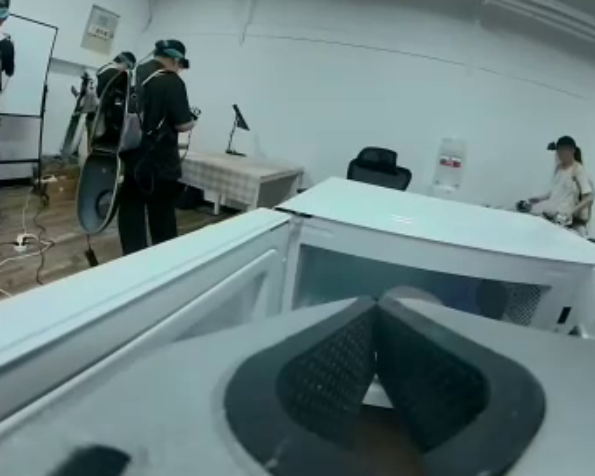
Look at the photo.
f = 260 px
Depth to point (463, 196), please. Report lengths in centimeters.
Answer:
222 cm
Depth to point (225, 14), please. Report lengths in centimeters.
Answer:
256 cm
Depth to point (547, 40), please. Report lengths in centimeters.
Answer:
140 cm
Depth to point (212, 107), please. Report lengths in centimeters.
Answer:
293 cm
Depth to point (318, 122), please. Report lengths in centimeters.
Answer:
255 cm
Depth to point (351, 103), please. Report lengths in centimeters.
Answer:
237 cm
